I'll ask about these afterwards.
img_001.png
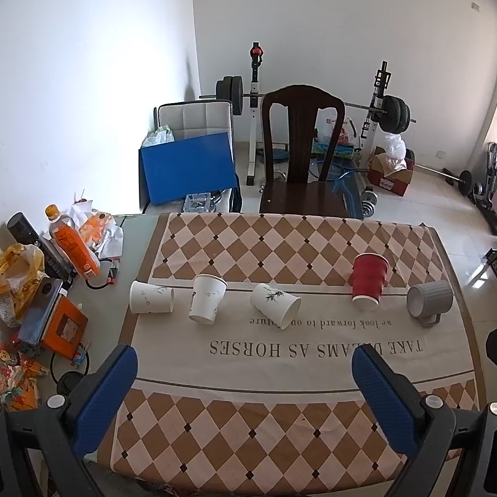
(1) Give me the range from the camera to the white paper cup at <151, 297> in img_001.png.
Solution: 21.2 inches
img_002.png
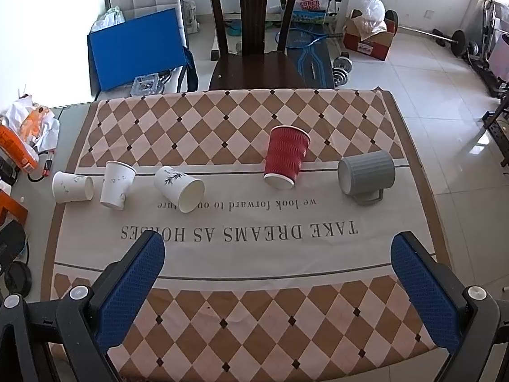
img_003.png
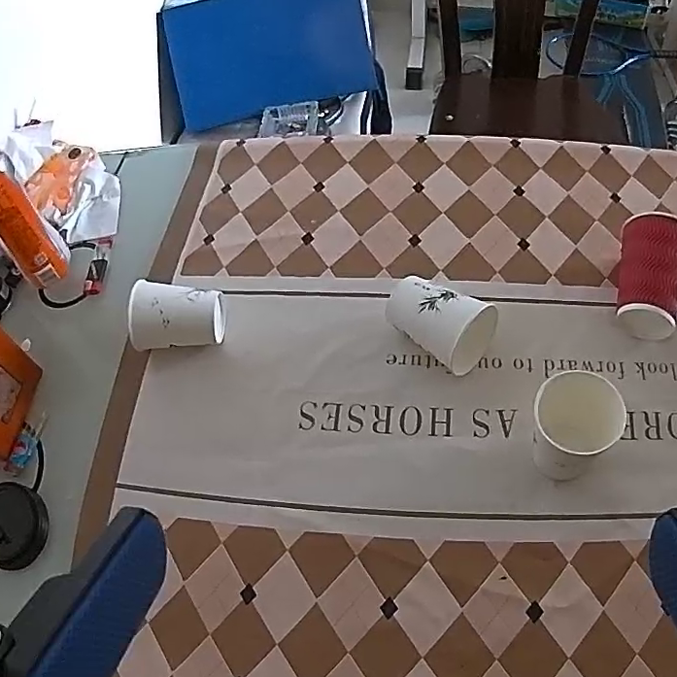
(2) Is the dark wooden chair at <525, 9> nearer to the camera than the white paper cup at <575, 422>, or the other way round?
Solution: the white paper cup
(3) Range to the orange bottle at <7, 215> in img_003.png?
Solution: 21.9 inches
